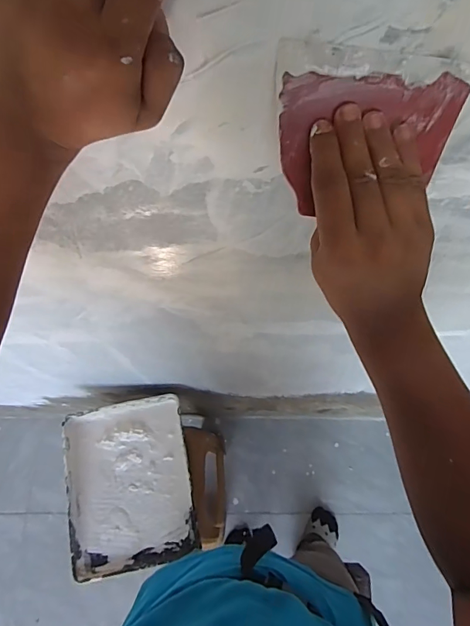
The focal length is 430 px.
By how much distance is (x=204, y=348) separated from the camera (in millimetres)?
780

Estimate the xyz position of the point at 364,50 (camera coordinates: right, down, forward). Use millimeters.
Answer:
(79, -161, 262)

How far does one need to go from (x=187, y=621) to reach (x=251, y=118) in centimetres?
40.9

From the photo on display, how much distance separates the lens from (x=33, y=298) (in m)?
0.573

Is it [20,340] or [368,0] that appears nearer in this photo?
[368,0]

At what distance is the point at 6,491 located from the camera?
4.599 ft

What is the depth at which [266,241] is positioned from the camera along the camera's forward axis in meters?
0.461

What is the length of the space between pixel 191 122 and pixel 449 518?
0.357m

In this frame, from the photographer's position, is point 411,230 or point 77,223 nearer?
point 411,230

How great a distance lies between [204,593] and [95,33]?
461mm

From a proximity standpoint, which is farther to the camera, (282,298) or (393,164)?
(282,298)

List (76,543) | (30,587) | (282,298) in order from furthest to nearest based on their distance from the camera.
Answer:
1. (30,587)
2. (76,543)
3. (282,298)

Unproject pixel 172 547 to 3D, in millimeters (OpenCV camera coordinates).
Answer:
(-136, 506, 925)

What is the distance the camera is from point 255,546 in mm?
502

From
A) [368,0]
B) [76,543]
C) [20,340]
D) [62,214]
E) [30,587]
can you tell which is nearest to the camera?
[368,0]

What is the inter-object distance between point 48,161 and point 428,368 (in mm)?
304

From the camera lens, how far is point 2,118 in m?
0.249

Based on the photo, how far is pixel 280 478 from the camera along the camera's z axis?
140.1 centimetres

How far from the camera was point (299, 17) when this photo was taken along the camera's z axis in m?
0.248

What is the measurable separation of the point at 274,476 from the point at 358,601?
80.8 cm

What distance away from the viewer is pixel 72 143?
261 millimetres

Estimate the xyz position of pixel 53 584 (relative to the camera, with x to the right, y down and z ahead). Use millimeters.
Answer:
(-547, 818, 1292)

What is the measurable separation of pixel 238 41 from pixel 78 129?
111 mm
